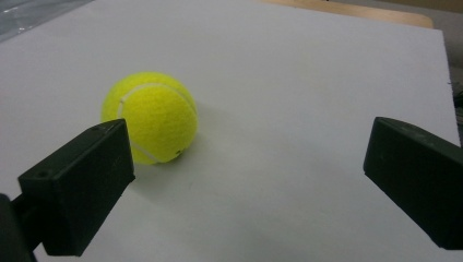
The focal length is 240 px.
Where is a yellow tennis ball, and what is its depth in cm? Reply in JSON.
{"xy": [149, 99], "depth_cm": 14.5}
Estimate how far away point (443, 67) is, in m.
0.25
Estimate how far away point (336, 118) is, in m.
0.21
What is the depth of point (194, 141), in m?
0.20
